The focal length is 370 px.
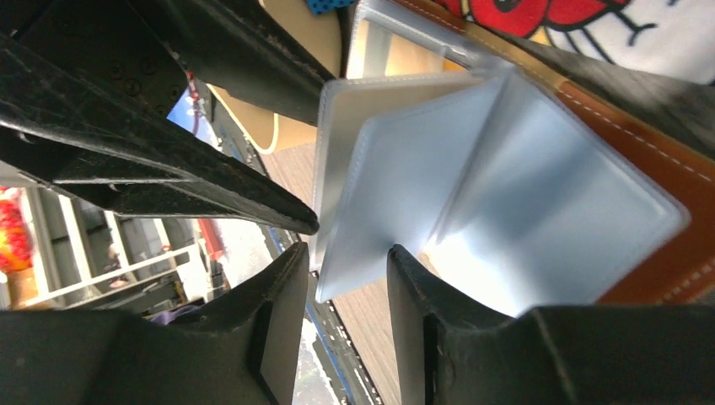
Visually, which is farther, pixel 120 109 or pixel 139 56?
pixel 139 56

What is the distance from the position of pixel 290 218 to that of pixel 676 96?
0.100 meters

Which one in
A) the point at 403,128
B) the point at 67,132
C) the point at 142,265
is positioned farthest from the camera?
the point at 142,265

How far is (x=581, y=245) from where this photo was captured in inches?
3.87

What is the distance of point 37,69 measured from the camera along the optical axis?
0.074 meters

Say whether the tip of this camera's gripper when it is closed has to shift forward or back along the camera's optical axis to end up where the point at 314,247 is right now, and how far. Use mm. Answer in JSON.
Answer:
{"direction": "back", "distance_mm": 27}

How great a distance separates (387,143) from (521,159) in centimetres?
4.4

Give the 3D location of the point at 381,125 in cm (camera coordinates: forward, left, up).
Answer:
(9.2, -0.7, 2.1)

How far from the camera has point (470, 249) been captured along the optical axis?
0.449 feet

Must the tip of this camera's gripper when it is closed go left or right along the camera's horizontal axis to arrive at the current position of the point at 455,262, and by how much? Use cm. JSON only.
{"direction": "right", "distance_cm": 4.4}

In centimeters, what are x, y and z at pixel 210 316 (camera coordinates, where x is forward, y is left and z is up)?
(7.4, 2.9, -2.2)

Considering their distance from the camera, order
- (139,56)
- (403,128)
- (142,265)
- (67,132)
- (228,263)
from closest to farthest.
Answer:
(67,132) → (403,128) → (139,56) → (228,263) → (142,265)

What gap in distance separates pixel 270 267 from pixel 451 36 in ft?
0.313

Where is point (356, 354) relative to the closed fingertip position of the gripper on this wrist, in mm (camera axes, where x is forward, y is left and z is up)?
(172, -6, -112)

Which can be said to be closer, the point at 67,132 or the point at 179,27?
the point at 67,132

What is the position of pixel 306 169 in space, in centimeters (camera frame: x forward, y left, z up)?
(28.8, 3.7, 3.0)

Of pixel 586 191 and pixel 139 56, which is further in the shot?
pixel 139 56

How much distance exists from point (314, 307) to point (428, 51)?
305mm

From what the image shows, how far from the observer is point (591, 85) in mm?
101

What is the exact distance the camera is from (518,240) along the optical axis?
0.383 ft

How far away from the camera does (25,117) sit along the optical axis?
2.87 inches

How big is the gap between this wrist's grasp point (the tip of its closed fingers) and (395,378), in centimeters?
16.4

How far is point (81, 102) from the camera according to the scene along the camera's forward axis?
78 mm

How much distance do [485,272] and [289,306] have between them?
0.239 ft

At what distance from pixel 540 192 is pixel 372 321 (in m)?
0.193

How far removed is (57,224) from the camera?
11.312 ft

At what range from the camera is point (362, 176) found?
0.102 meters
